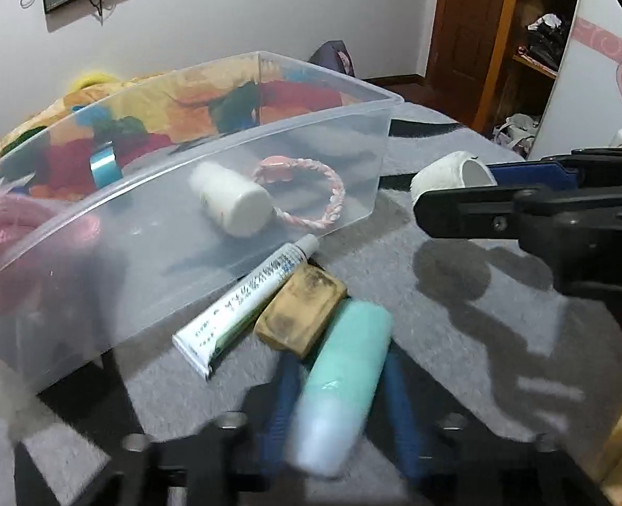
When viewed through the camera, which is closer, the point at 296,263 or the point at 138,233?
the point at 138,233

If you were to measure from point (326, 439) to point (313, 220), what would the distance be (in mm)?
104

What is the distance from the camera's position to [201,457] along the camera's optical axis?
0.062 m

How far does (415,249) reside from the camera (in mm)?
168

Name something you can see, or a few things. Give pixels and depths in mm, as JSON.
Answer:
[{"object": "tan block", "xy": [301, 310], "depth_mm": 132}, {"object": "white tube", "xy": [244, 301], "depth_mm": 134}, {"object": "mint green bottle", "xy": [344, 376], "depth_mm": 105}]

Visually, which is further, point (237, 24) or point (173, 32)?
point (237, 24)

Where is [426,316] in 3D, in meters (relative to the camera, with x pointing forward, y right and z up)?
(0.138, 0.052, -0.029)

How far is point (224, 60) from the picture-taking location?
0.214 metres

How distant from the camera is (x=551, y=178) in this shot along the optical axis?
10.9 cm

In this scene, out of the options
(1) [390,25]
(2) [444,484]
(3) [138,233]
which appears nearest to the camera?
(2) [444,484]

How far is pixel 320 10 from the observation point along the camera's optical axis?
58.03 inches

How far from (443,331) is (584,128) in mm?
1229

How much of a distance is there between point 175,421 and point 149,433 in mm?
13

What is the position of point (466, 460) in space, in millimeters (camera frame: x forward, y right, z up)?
(56, 35, -47)

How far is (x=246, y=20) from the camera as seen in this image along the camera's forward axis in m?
1.335

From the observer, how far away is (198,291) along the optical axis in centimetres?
14.5

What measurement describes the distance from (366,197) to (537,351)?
12.2 centimetres

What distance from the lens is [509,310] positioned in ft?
0.452
